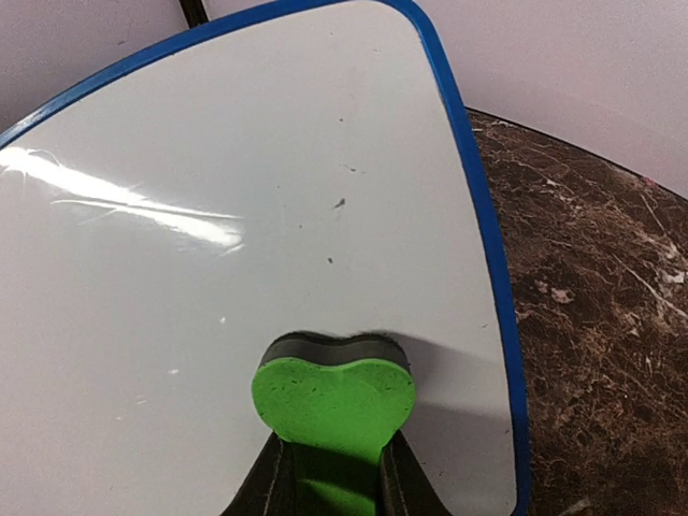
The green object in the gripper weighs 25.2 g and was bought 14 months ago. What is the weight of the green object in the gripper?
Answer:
25.2 g
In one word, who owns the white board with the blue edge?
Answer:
Unknown
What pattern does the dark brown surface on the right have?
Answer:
It has a marble-like pattern of thin, pale veins and patches.
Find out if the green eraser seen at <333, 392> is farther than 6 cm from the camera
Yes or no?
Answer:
Yes
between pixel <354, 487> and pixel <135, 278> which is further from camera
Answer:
Checking pixel <354, 487> against pixel <135, 278>, the farther from the camera turns out to be pixel <135, 278>.
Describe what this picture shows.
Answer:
A gripper with dark fingers is holding a green object with a dark grey layer against a glossy white board edged in blue, with a brown marbled surface to the right.
